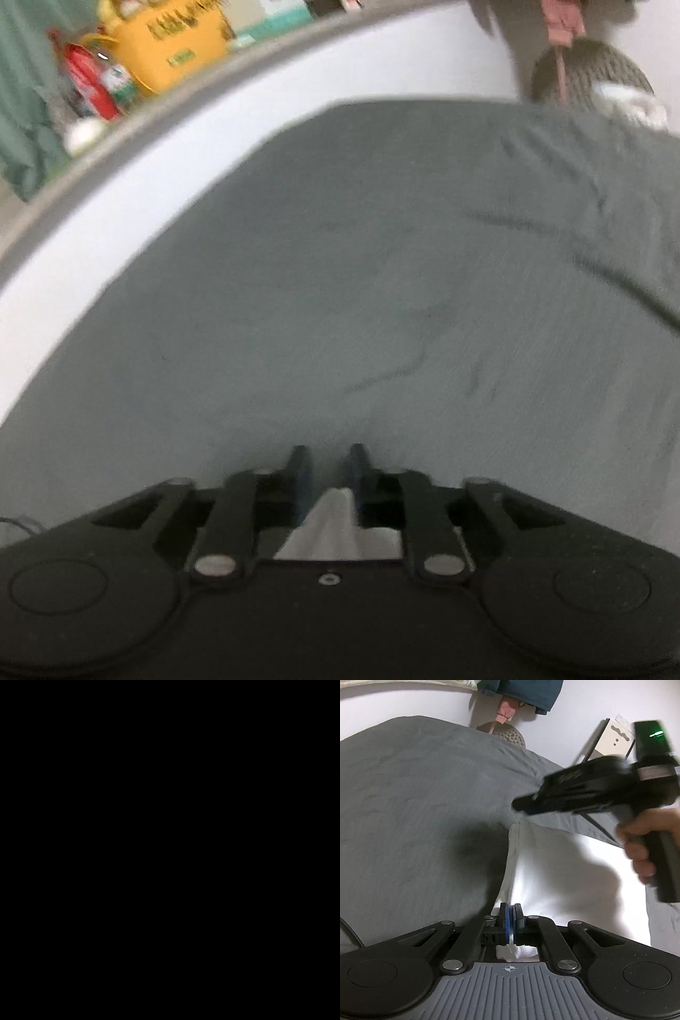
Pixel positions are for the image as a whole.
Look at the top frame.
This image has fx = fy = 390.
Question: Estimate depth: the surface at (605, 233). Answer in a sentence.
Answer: It's about 216 millimeters away.

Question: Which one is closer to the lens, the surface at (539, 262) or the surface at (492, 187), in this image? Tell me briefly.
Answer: Closer: the surface at (539, 262)

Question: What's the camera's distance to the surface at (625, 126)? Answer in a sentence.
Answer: That's 293 millimeters.

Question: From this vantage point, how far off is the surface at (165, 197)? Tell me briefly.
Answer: 462 millimeters from the camera.

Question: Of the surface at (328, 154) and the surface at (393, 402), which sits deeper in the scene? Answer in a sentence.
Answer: I'd go with the surface at (328, 154).

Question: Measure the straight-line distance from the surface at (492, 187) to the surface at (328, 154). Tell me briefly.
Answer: Close to 208 millimeters.

